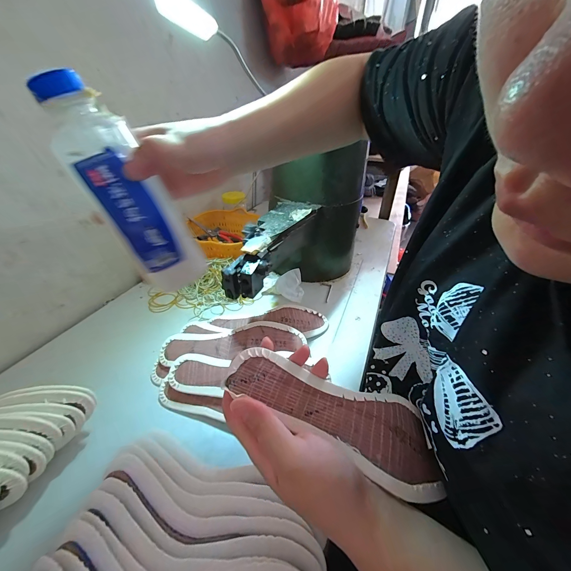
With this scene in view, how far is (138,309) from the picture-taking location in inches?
20.73

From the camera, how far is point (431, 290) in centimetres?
23.4

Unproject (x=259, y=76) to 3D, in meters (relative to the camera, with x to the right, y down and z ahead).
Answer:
(-0.097, -0.785, 0.968)

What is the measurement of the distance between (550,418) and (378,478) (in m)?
0.116

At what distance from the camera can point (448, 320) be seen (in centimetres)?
21.4

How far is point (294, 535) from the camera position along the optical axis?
222 millimetres

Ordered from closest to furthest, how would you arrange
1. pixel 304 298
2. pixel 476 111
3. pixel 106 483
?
pixel 476 111 < pixel 106 483 < pixel 304 298

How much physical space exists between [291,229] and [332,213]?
141 mm

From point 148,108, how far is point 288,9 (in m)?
0.481

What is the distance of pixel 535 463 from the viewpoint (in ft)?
0.445

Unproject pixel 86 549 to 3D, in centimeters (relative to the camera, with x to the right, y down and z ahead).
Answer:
(-16.3, 21.6, 21.1)

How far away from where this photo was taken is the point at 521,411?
5.72 inches

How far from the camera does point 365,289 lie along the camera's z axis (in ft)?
1.994

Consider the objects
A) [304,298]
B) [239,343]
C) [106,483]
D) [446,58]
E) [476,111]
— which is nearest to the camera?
[476,111]

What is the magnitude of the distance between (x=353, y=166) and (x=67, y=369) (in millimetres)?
596

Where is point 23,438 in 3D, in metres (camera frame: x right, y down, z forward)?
(-0.268, 0.156, 0.264)

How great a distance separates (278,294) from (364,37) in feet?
3.878

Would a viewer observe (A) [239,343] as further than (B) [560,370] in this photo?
Yes

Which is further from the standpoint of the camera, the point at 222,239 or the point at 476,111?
the point at 222,239

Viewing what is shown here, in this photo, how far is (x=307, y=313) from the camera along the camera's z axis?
0.501 meters

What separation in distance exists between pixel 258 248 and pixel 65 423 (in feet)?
1.012

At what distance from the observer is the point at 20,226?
0.387m
